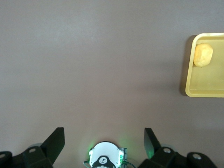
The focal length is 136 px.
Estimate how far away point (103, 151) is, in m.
0.670
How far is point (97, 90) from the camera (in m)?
0.636
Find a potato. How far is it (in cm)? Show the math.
Position in the image: (203, 54)
Edges: (201, 67), (205, 43)
Apparent size = sqrt((205 - 201)^2 + (67 - 43)^2) = 24 px
True size: about 9.2 cm
Distance from the camera = focal length * true size / apparent size = 136 * 9.2 / 24 = 52.1 cm
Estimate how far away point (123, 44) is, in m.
0.567
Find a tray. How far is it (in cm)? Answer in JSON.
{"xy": [207, 91], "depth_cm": 59.5}
